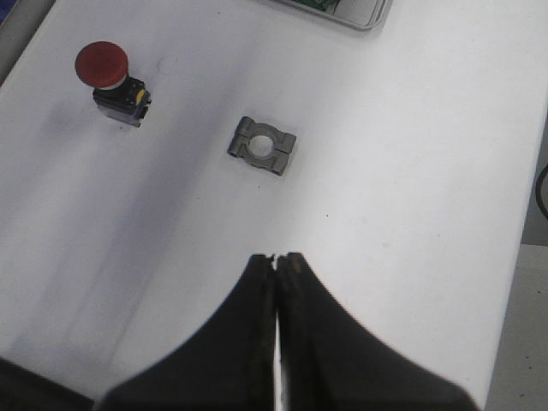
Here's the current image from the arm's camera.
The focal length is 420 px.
Input: the camera and the surface at (x=177, y=262) more than 0.6 meters apart? Format: JSON
Output: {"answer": false}
Input: distance camera the surface at (x=378, y=209)
(in metres) Format: JSON
Output: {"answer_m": 0.373}
Input: Depth estimate for the surface at (x=284, y=172), please. (in metres) Format: JSON
Output: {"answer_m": 0.378}
Input: Tell me how far into the scene the surface at (x=134, y=318) sits, measured from the camera. (in metres) Format: JSON
Output: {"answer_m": 0.338}
